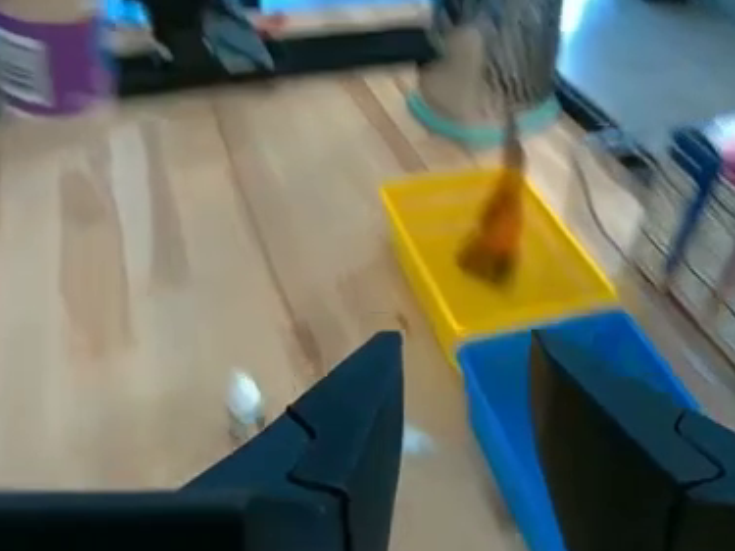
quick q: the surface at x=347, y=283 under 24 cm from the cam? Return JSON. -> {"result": false}
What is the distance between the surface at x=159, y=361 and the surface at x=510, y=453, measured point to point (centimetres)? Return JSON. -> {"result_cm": 22.9}
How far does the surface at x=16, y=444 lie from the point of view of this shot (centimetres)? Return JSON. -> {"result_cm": 37.0}
